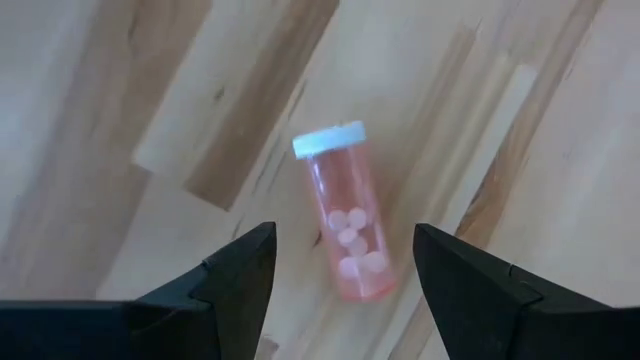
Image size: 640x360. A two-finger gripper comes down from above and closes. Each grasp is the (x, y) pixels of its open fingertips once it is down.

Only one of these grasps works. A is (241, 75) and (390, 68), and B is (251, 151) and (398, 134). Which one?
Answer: B

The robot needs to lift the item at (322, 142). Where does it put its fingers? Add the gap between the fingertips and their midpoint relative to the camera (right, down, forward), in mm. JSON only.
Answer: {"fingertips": [[316, 106], [335, 180]], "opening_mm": 29, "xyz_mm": [2, -15, 125]}

